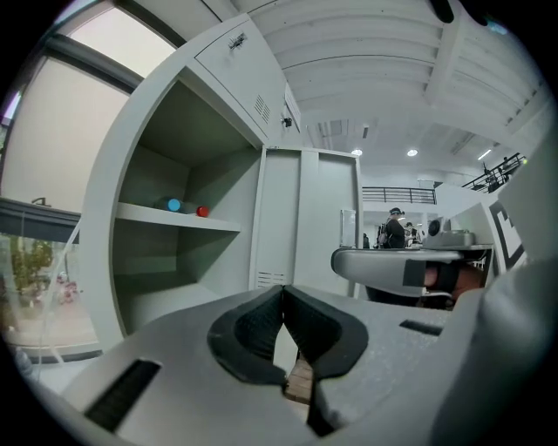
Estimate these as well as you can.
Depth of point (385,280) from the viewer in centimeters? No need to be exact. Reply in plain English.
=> About 7 centimetres.
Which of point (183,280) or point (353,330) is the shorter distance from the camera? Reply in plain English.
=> Point (353,330) is closer to the camera.
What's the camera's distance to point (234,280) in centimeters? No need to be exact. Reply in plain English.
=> The camera is 32 centimetres from point (234,280).
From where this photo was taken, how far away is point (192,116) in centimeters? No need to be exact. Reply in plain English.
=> I'd say 22 centimetres.
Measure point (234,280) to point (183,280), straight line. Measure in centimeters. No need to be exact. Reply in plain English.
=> Approximately 23 centimetres.
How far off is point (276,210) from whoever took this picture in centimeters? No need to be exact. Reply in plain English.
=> Depth: 31 centimetres.
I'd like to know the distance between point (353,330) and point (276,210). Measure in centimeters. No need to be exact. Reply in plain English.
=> Straight line: 28 centimetres.
